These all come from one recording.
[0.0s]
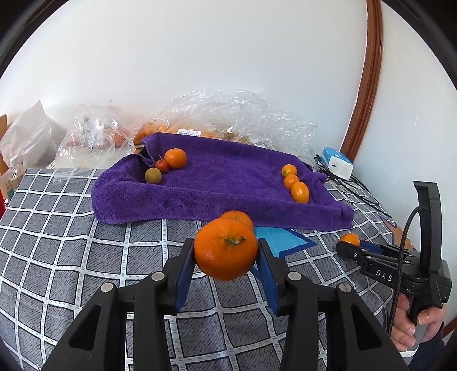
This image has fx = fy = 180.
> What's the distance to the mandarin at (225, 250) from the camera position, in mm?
94 mm, roughly.
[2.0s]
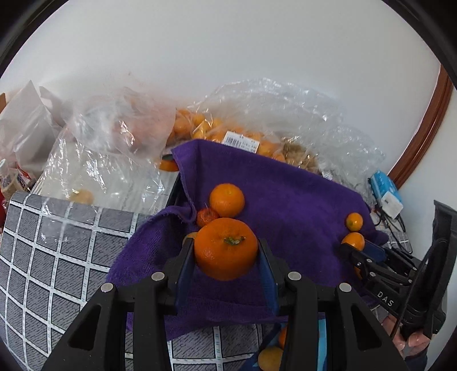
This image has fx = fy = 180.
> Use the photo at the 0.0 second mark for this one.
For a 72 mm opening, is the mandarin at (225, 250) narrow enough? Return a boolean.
true
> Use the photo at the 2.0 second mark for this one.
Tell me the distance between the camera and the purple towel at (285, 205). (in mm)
Roughly 240 mm.
